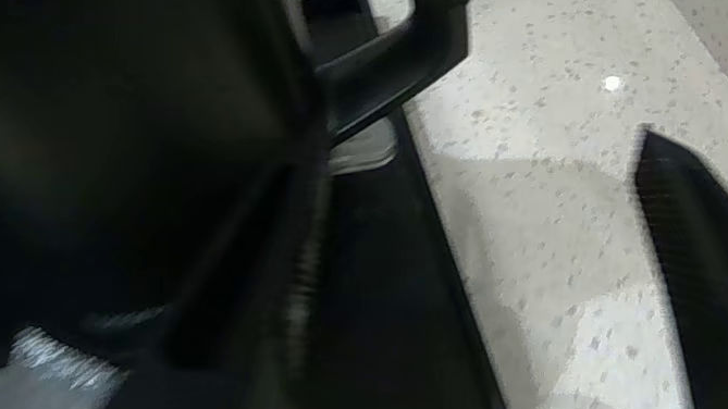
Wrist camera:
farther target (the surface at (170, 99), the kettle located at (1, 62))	surface at (170, 99)
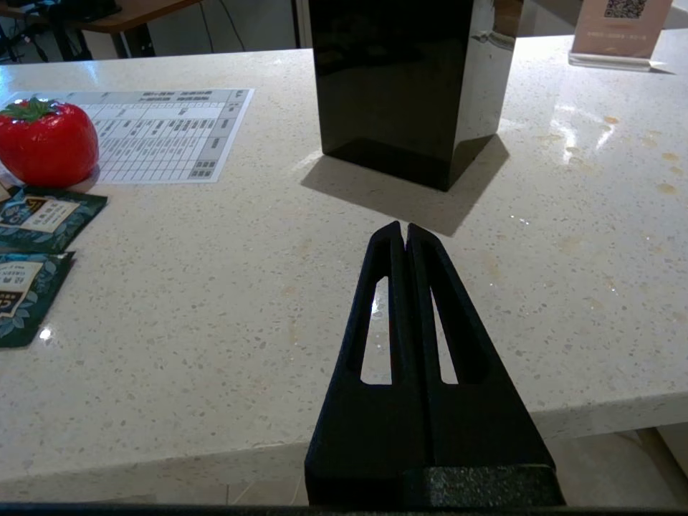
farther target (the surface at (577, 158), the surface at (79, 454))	surface at (577, 158)
